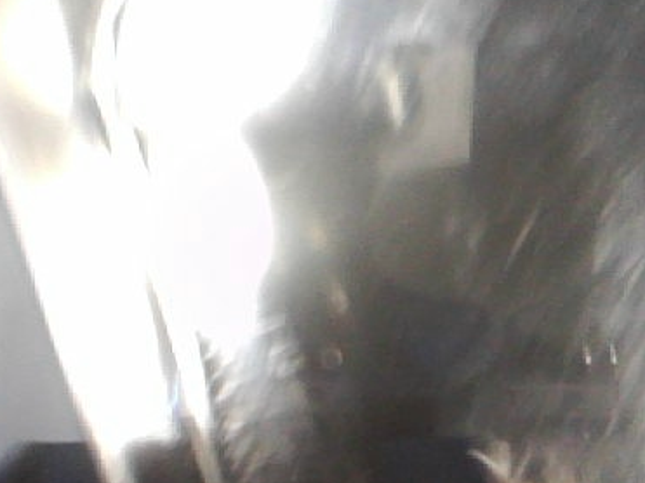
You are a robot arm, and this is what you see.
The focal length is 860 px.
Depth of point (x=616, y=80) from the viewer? 6.2 inches
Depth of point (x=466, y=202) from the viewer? 5.9 inches
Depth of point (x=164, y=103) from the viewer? 5.8 inches
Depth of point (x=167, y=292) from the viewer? 5.6 inches
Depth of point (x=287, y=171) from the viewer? 5.8 inches
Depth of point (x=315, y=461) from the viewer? 5.4 inches
